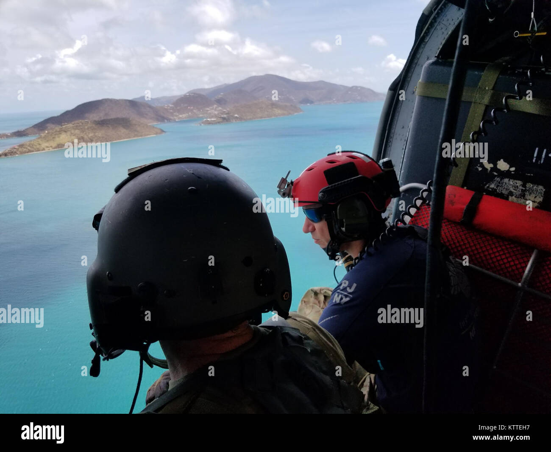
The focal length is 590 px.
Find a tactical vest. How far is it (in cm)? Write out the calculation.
Location: (265, 380)
Edge pixels: (141, 411), (357, 388)
Size in pixels = √((357 - 141)² + (411 - 388)²) = 217 px
Actual size ≈ 33.8 cm
Depth = focal length × actual size / size in pixels = 590 × 33.8 / 217 = 91.9 cm
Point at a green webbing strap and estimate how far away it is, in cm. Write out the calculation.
Location: (474, 118)
Edge pixels: (453, 184), (493, 64)
Size in pixels = √((493 - 453)² + (184 - 64)²) = 126 px
Actual size ≈ 30.0 cm
Depth = focal length × actual size / size in pixels = 590 × 30.0 / 126 = 140.5 cm
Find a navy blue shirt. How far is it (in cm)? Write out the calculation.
Location: (398, 324)
Edge pixels: (365, 256), (451, 410)
Size in pixels = √((451 - 365)² + (410 - 256)²) = 176 px
Actual size ≈ 37.2 cm
Depth = focal length × actual size / size in pixels = 590 × 37.2 / 176 = 124.7 cm
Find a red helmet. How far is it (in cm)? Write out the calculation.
Location: (344, 195)
Edge pixels: (278, 192), (398, 195)
Size in pixels = √((398 - 278)² + (195 - 192)²) = 120 px
Actual size ≈ 29.3 cm
Depth = focal length × actual size / size in pixels = 590 × 29.3 / 120 = 144.1 cm
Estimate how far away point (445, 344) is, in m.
1.223
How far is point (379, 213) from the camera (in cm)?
142.5
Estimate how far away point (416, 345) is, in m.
1.234
